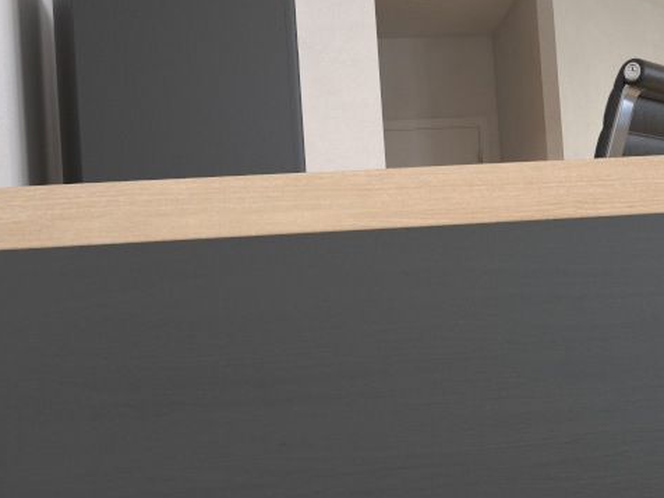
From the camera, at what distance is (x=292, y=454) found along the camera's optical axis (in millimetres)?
845

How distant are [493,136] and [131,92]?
7.37 metres

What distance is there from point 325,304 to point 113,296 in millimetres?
141

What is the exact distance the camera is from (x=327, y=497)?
84 centimetres

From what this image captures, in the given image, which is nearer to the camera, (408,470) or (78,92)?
(408,470)

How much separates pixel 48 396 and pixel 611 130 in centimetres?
105

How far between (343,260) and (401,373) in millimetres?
87

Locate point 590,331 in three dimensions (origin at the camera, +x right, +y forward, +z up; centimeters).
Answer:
(18, 86, -6)

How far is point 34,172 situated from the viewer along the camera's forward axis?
56.4 inches

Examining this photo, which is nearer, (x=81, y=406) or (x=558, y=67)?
(x=81, y=406)

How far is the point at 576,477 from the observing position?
850mm

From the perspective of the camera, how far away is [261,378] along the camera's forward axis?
849 millimetres

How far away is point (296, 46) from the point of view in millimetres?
1412

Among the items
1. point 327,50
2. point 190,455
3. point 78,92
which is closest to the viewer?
point 190,455

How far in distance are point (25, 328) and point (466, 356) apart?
11.6 inches

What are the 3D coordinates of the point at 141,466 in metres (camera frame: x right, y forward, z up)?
(-0.13, 0.84, -0.15)

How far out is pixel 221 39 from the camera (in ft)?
4.55

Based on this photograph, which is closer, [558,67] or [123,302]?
[123,302]

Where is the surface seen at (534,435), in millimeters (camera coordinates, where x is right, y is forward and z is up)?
(141, 851, -131)

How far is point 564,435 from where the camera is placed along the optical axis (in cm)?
85

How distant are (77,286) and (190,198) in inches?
3.7

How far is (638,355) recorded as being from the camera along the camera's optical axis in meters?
0.86

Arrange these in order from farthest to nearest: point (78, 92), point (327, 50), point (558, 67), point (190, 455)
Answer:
point (558, 67), point (327, 50), point (78, 92), point (190, 455)
